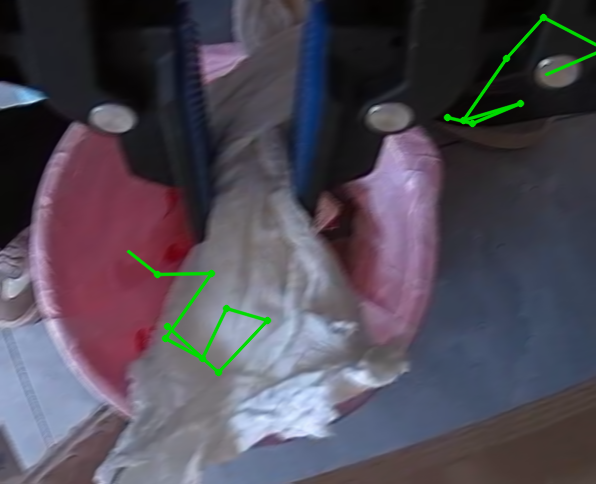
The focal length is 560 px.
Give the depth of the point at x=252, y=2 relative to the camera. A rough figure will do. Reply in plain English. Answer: In camera coordinates, the point at x=252, y=2 has a depth of 120 millimetres.
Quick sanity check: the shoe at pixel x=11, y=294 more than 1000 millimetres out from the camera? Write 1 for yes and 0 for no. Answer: 0
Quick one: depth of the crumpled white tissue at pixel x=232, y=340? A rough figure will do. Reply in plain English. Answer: The picture puts the crumpled white tissue at pixel x=232, y=340 at a depth of 104 millimetres.
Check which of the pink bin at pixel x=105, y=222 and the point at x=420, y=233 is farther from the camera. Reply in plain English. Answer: Between the pink bin at pixel x=105, y=222 and the point at x=420, y=233, the greater distance from the camera belongs to the pink bin at pixel x=105, y=222.
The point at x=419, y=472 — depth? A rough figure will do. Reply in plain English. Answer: The depth of the point at x=419, y=472 is 187 millimetres.
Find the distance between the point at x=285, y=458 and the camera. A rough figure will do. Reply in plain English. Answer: The picture puts the point at x=285, y=458 at a depth of 611 millimetres.
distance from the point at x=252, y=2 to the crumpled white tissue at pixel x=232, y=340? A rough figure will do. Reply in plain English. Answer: The vector from the point at x=252, y=2 to the crumpled white tissue at pixel x=232, y=340 has a length of 77 millimetres.
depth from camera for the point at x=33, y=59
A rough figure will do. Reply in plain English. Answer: From where the picture was taken, the point at x=33, y=59 is about 67 millimetres away.
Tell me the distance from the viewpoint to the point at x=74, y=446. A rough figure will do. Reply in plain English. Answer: By my estimate, the point at x=74, y=446 is 438 millimetres from the camera.
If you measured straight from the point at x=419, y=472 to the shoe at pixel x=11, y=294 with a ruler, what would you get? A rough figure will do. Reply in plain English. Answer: Measured in 3D, the distance from the point at x=419, y=472 to the shoe at pixel x=11, y=294 is 498 millimetres.
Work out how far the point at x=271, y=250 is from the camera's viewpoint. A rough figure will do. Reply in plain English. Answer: The point at x=271, y=250 appears at a camera distance of 104 millimetres.
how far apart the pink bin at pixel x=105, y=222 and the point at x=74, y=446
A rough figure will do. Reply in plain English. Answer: Measured point to point, the pink bin at pixel x=105, y=222 and the point at x=74, y=446 are 204 millimetres apart.
